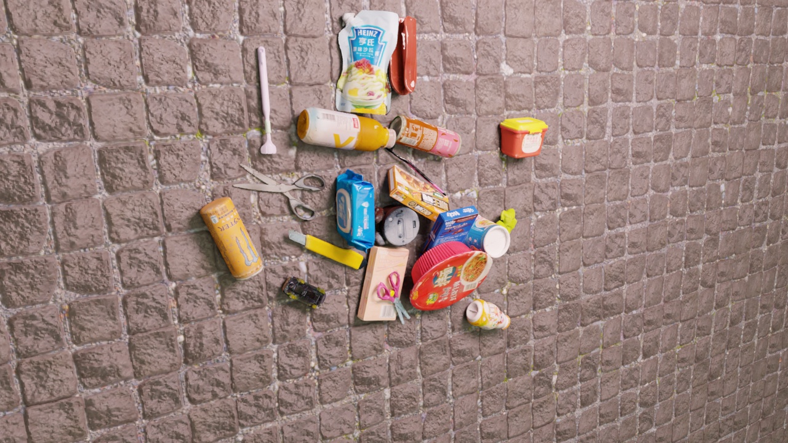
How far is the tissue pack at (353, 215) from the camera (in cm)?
109.5
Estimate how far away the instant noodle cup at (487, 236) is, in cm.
124.2
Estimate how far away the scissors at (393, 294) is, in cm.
119.4
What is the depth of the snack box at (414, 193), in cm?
117.0
